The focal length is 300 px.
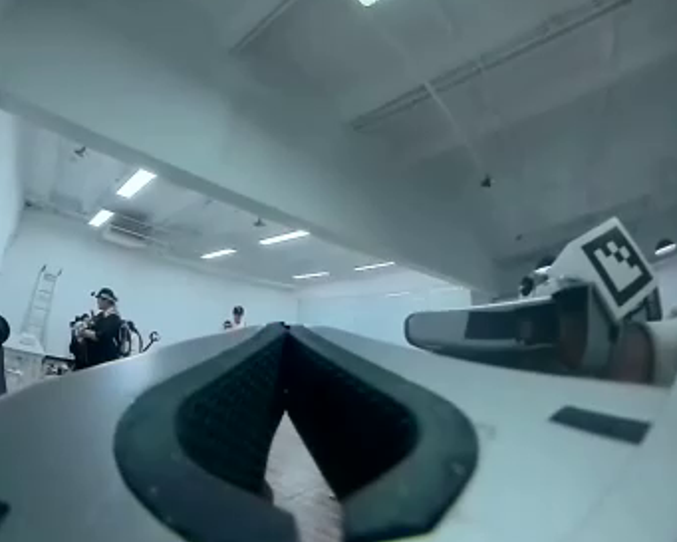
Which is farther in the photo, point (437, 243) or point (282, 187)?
point (437, 243)

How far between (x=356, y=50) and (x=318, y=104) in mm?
688

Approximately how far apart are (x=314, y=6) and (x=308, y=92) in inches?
35.95

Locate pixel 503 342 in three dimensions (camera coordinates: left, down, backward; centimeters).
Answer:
(-11.1, 5.2, -20.5)

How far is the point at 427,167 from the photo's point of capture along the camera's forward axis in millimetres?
4048

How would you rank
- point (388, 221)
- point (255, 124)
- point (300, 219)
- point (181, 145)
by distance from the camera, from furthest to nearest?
1. point (388, 221)
2. point (300, 219)
3. point (255, 124)
4. point (181, 145)

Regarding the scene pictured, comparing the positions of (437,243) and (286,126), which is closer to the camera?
(286,126)

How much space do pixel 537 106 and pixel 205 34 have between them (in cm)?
355.6

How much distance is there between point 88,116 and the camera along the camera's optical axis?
106.1 centimetres

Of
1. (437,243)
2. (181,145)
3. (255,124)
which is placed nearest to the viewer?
(181,145)

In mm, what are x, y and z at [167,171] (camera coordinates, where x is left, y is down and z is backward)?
(1030, -561, -1552)

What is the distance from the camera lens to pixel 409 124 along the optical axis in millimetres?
3165

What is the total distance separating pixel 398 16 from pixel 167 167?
2138mm

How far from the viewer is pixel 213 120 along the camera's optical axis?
1.713 meters

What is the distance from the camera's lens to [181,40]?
1.467 metres

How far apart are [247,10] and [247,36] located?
0.646 feet

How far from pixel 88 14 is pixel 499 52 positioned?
3.361 meters

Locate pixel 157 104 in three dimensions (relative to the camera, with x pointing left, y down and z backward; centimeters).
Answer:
(107.2, -95.3, -137.9)

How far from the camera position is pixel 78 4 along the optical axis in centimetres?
86.7

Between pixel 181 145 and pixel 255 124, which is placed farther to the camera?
pixel 255 124

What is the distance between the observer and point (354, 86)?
2.553 m

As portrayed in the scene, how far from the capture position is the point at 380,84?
2534 mm

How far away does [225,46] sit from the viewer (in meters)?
1.766
